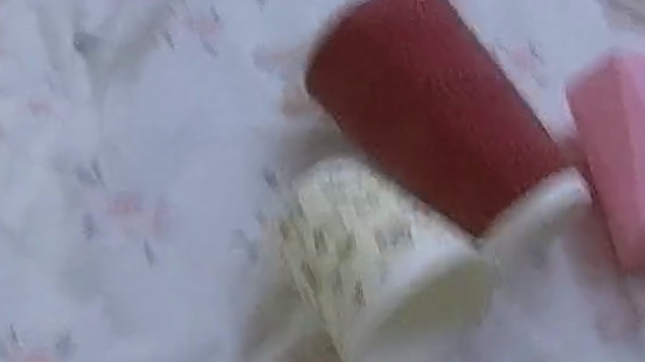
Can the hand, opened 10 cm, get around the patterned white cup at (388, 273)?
Yes.

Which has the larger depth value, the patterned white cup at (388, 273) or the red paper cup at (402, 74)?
The red paper cup.

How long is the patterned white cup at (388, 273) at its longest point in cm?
Roughly 9.4 cm.

